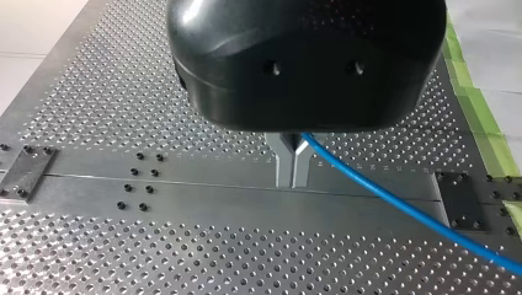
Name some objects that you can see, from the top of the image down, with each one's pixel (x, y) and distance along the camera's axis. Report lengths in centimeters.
1. green tape: [494, 149], 60.2 cm
2. black metal bracket: [458, 196], 53.5 cm

